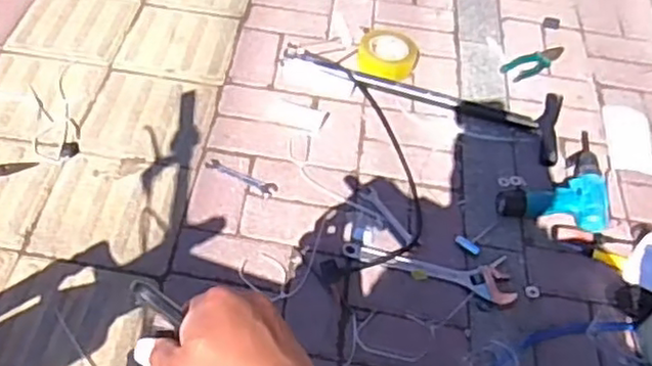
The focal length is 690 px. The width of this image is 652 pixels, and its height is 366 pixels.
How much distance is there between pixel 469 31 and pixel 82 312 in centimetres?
107.9

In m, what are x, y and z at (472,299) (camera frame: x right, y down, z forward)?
(0.235, 0.191, 1.173)

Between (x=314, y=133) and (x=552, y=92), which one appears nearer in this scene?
(x=314, y=133)

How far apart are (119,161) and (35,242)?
0.742ft

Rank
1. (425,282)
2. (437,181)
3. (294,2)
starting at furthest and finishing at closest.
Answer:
(294,2)
(437,181)
(425,282)

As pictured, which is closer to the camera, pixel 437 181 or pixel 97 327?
pixel 97 327

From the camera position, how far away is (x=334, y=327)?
1.096 meters

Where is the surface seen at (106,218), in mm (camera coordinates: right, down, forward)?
(-380, 61, 1157)

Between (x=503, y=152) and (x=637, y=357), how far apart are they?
44.3cm

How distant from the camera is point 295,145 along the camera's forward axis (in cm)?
133.9

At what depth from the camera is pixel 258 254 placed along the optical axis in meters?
1.165

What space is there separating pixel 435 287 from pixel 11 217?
72.7 cm

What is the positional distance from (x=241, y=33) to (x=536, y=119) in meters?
0.651

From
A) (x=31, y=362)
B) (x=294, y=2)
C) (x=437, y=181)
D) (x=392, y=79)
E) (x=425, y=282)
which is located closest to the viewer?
(x=31, y=362)

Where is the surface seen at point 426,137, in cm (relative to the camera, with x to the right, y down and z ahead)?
(19.3, -9.0, 139.9)

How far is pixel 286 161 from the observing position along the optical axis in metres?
1.309

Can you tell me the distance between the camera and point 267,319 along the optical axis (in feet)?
1.466

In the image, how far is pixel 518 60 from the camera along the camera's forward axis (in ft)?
5.237

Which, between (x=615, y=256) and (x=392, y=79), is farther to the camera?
(x=392, y=79)

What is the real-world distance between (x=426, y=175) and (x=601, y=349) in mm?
413

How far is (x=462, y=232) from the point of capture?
126.4 centimetres

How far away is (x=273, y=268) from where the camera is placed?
114.7 centimetres

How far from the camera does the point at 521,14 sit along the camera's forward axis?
171.7cm
